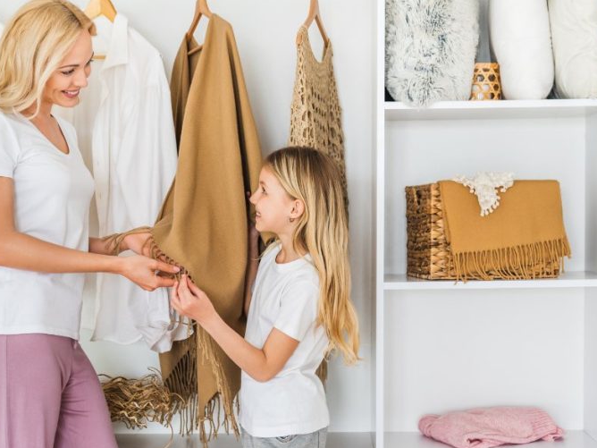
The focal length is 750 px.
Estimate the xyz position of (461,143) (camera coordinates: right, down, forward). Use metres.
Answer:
(0.47, -0.23, 2.14)

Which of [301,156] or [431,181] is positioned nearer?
[301,156]

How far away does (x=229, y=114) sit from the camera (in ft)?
6.20

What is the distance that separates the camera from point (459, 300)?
85.0 inches

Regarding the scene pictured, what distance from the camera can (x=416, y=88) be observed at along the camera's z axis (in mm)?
1827

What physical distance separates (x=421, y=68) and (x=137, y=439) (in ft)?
4.14

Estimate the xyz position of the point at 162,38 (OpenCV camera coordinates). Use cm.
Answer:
(-38, -52, 217)

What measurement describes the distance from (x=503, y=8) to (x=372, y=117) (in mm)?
457

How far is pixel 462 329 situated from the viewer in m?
2.16

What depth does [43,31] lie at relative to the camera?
5.19ft

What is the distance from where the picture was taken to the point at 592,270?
205 cm

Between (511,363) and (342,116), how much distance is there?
865 mm

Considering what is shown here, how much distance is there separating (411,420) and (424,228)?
0.60 m

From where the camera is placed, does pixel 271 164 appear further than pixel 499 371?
No

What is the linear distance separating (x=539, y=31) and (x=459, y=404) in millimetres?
1052

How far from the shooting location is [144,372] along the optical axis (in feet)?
7.08

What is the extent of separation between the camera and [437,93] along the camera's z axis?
6.03 feet

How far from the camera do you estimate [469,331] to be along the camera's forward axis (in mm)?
2156

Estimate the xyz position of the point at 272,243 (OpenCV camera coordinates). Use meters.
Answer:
(-0.06, 0.05, 1.81)

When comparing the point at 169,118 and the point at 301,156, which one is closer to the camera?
the point at 301,156

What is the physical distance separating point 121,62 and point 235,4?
15.5 inches
